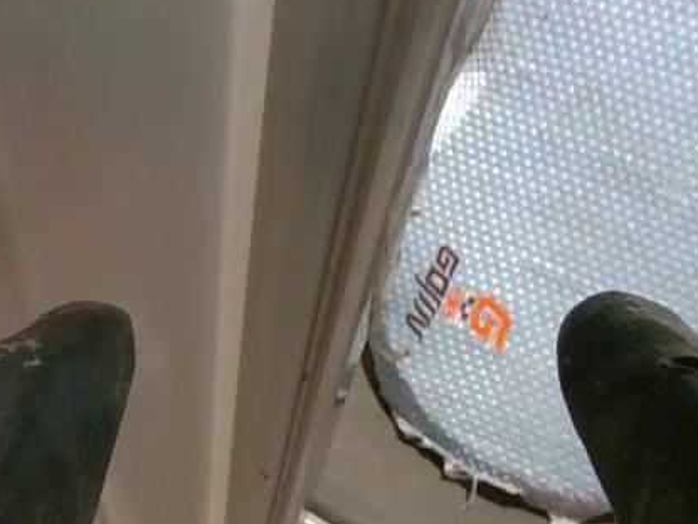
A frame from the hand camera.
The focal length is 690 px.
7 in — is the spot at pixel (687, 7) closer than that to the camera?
no
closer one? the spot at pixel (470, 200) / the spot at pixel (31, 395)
the spot at pixel (31, 395)
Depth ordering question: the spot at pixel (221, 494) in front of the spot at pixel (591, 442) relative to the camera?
no
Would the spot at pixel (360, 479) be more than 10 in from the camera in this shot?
yes
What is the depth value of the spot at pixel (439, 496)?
17.2 in
